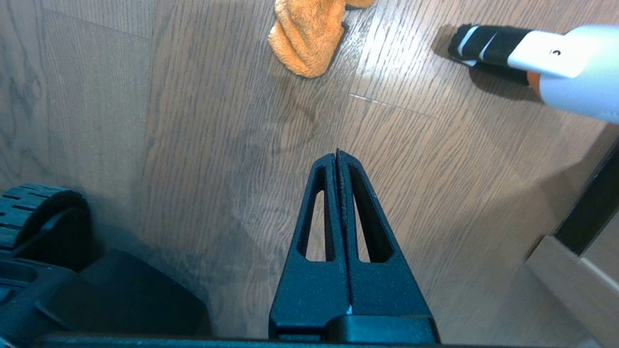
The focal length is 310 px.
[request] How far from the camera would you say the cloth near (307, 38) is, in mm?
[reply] Roughly 333 millimeters from the viewpoint.
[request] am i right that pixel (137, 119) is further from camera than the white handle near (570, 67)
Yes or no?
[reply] yes
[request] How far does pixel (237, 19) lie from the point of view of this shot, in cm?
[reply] 37.4 centimeters.
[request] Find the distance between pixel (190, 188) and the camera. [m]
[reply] Its depth is about 0.457 meters.
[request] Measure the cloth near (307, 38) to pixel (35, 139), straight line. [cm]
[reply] They're about 40.8 centimeters apart.
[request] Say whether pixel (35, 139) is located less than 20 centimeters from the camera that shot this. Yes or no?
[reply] no
